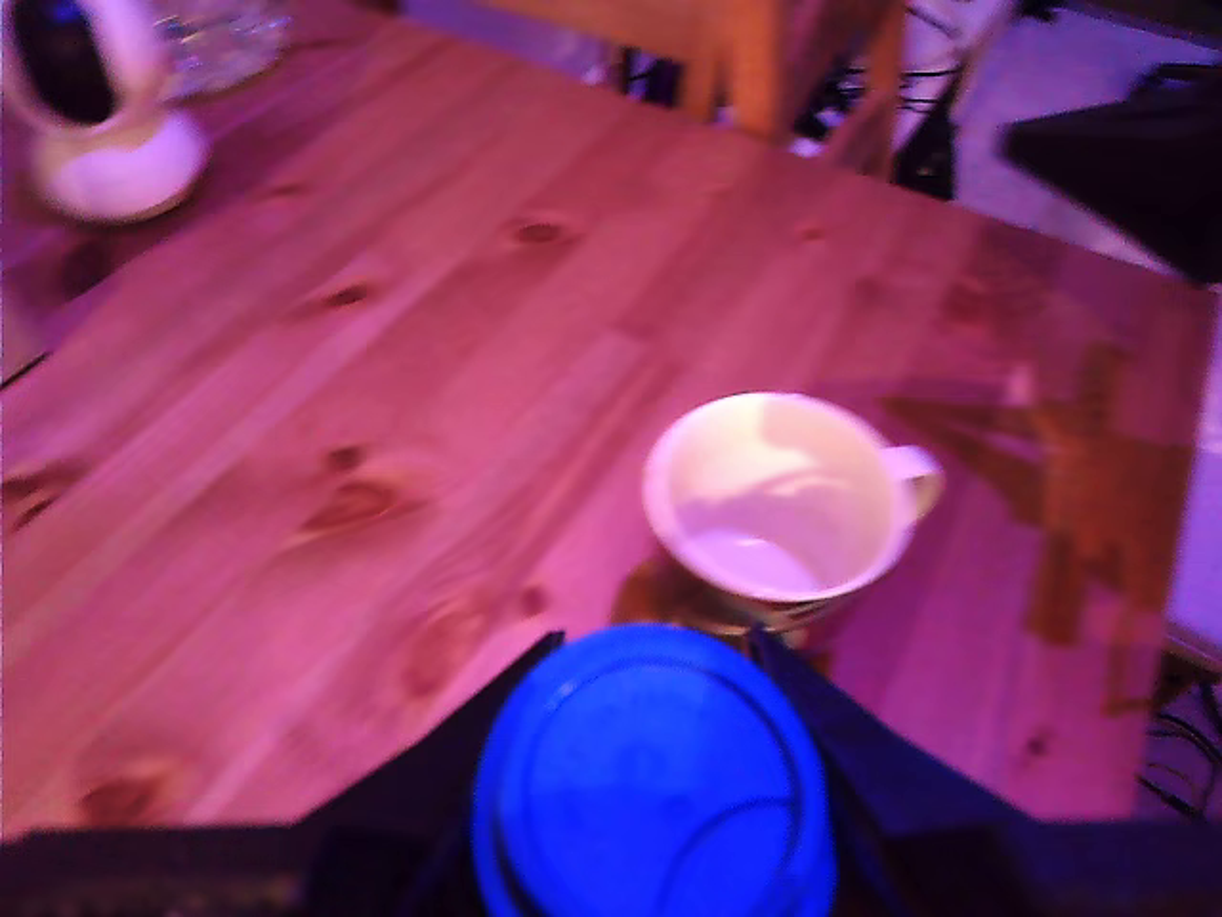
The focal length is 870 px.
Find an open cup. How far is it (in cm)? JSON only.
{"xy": [789, 499], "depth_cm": 32.3}
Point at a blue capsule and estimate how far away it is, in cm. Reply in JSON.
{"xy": [652, 774], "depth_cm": 8.0}
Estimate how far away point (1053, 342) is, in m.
0.439
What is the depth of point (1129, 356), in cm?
43.4
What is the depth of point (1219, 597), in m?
0.609
